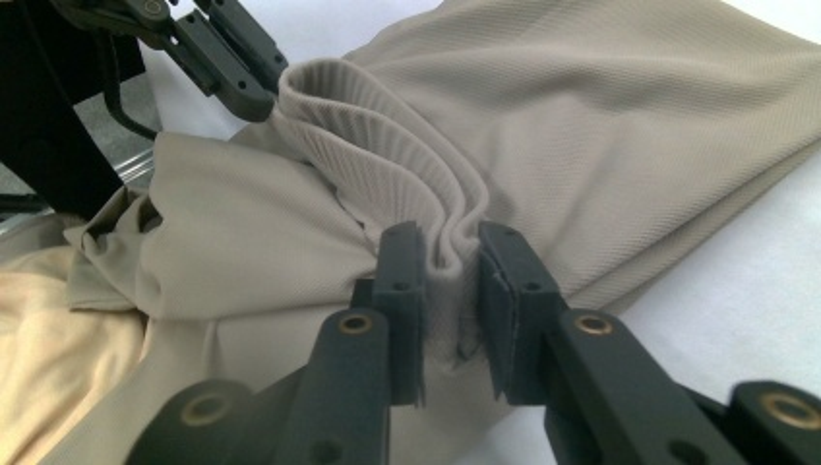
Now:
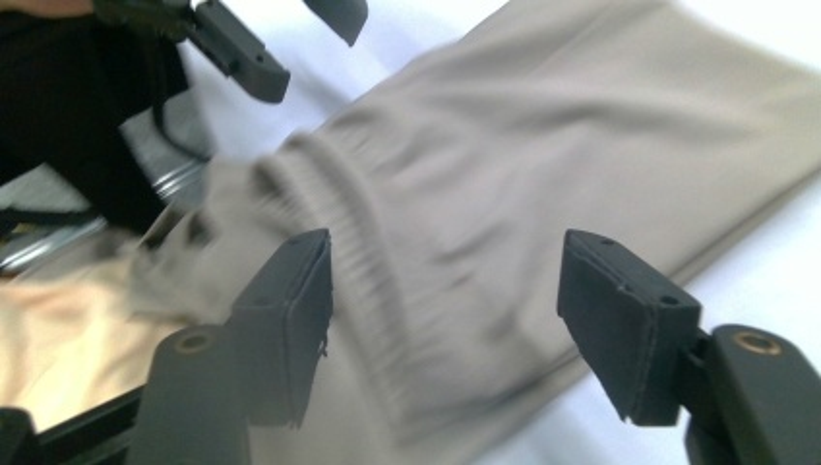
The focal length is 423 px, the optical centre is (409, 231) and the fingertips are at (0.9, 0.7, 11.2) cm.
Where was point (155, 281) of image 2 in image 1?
[98, 273]
